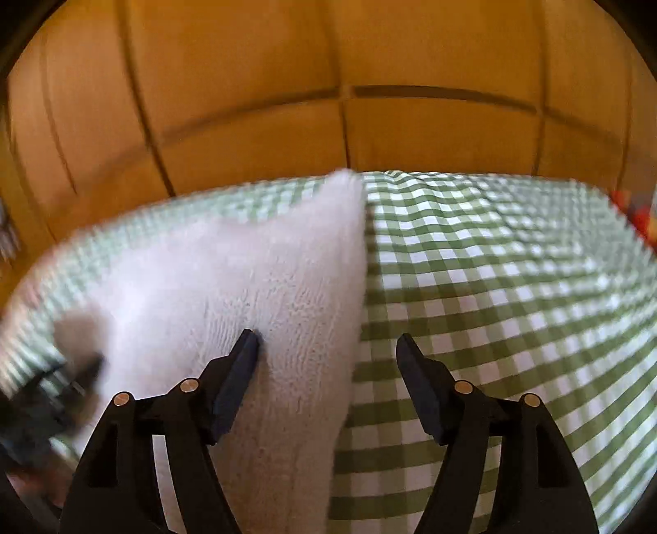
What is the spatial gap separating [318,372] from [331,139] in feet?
1.262

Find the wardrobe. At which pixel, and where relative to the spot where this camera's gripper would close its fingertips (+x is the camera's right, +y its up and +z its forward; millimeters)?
(329, 62), offset (-1, 360, 156)

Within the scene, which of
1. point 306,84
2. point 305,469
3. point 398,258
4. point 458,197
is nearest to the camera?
point 305,469

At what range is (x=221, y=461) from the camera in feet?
0.253

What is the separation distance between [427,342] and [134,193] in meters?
0.640

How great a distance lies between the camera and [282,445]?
0.276 ft

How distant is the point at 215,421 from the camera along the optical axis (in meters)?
0.063

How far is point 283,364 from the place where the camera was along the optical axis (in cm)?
10.4

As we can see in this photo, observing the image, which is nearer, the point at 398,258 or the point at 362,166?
the point at 398,258

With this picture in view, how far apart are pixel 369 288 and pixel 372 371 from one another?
69 millimetres

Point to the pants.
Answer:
[246, 288]

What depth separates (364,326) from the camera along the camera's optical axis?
0.172m

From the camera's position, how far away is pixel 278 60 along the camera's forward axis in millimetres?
282

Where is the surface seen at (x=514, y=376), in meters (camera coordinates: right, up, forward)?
(0.120, -0.066, 0.122)

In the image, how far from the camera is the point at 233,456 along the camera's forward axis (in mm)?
79

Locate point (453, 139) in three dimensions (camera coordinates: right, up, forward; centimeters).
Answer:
(21.4, 23.3, 35.4)

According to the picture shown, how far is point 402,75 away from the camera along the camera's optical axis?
0.951 ft

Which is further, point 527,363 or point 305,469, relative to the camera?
point 527,363

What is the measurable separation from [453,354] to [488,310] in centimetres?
4.8
